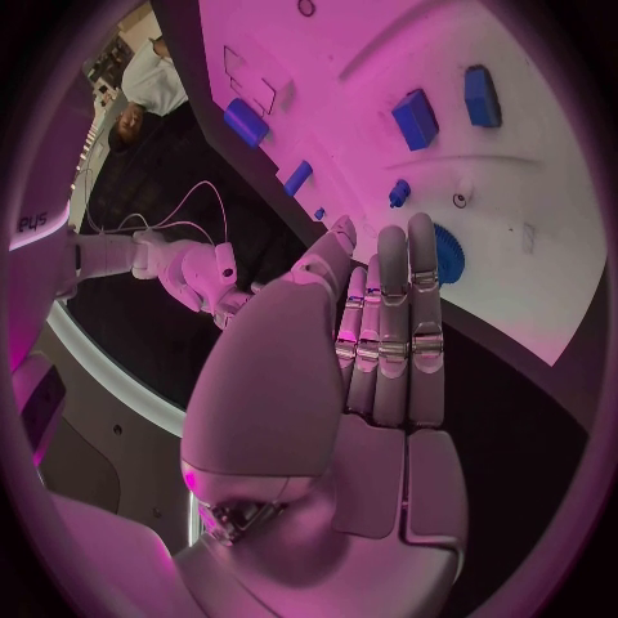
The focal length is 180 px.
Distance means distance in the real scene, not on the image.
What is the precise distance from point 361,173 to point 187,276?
1.153 feet

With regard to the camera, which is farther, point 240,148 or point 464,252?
point 240,148

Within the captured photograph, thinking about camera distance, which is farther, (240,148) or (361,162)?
(240,148)

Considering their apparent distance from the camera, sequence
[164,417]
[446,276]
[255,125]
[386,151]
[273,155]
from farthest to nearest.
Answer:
[164,417] → [273,155] → [255,125] → [446,276] → [386,151]

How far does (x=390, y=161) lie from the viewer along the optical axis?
0.369ft

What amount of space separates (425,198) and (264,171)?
362mm

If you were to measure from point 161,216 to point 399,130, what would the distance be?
1.123m

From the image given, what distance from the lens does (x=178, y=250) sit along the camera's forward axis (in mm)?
326

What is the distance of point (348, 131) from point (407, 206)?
80 mm

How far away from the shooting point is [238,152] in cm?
35.5

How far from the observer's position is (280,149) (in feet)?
0.750

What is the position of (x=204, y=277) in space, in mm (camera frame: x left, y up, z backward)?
(217, 51, -310)

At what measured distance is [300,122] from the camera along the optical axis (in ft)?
0.490

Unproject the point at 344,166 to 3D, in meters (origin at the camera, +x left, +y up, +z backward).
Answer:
(-0.036, 0.127, -0.168)

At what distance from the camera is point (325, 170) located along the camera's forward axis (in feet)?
0.601

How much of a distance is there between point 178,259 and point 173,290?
0.058 m

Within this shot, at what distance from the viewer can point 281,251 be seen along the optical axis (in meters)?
1.071

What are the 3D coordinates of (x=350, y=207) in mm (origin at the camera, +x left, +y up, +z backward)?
(-50, 105, -210)

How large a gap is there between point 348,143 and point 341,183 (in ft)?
0.179

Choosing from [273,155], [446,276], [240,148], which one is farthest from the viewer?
[240,148]

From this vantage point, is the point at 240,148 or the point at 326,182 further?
the point at 240,148

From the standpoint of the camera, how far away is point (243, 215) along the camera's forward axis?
3.018 ft

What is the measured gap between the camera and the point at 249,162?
371 millimetres
